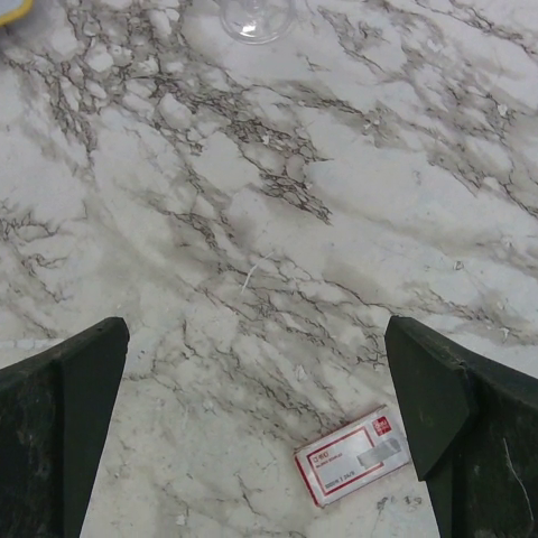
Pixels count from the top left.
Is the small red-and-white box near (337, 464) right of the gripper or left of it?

Right.

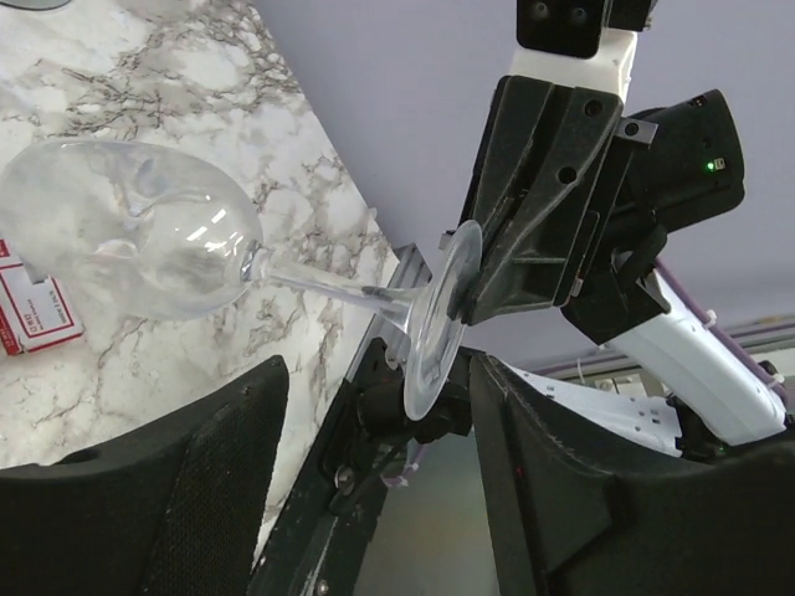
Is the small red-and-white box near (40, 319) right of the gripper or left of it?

Left.

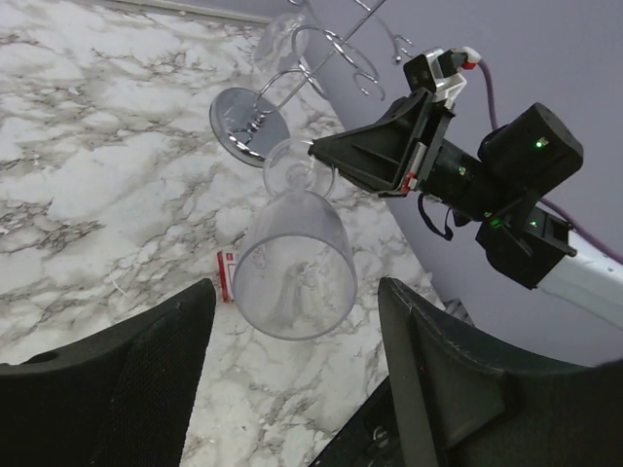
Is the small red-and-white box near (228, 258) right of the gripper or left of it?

Left.

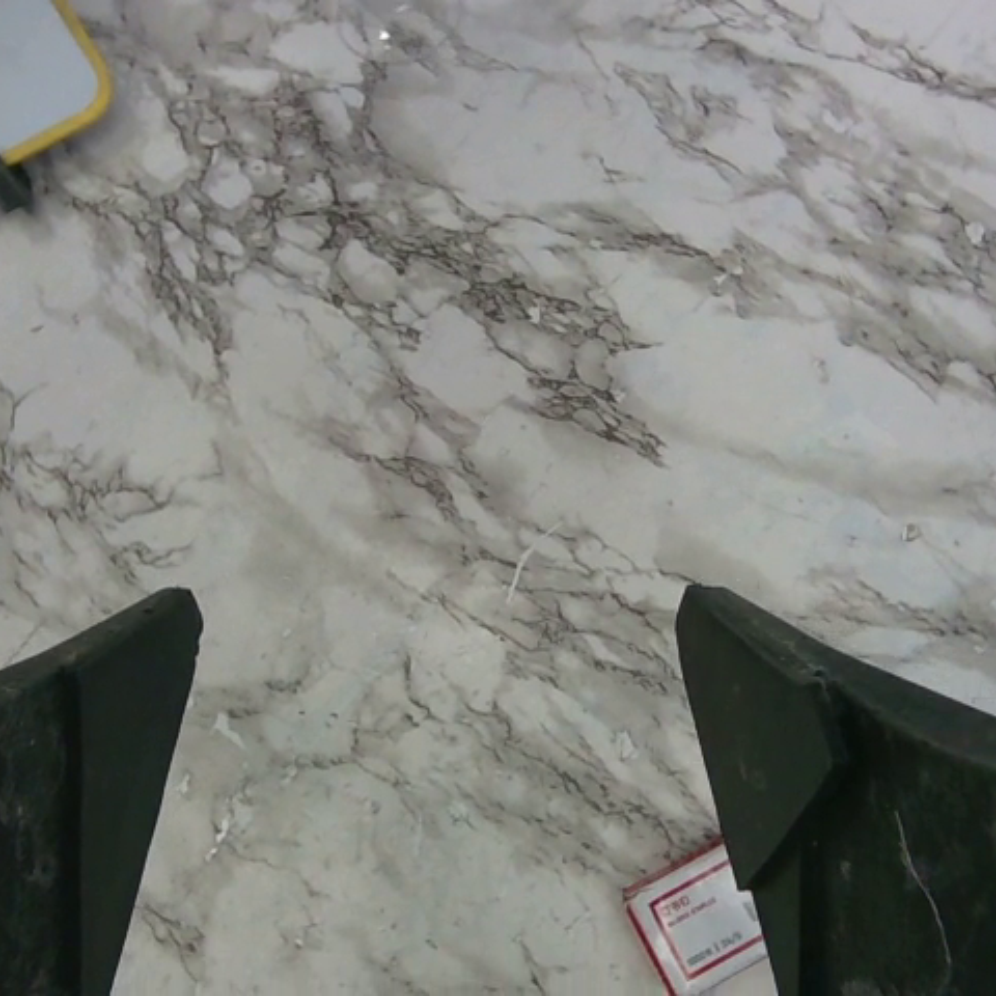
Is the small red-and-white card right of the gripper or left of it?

Right.

